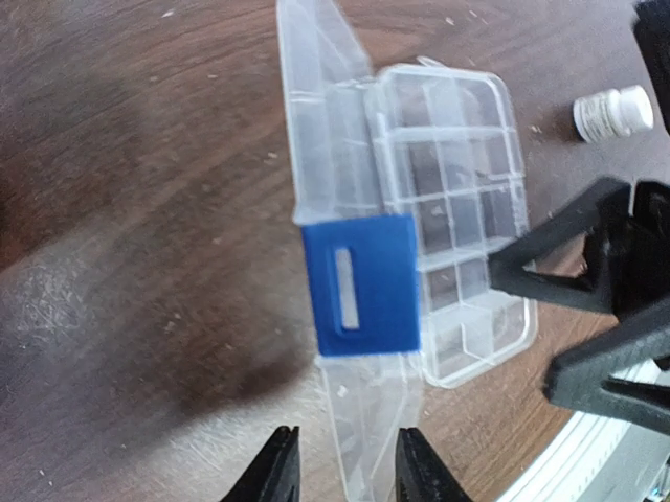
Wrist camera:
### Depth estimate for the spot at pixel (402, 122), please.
Depth: 0.132 metres.

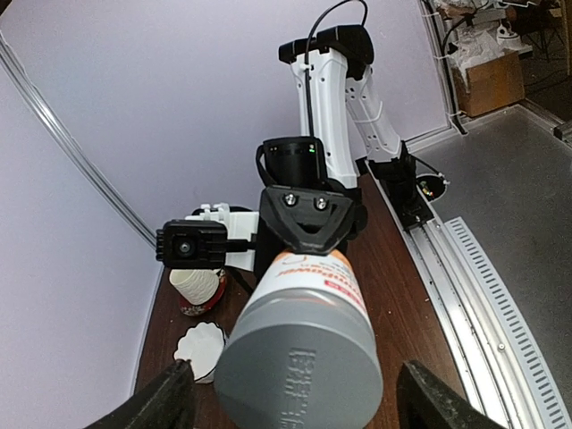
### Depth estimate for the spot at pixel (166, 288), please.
Depth: 0.828 metres.

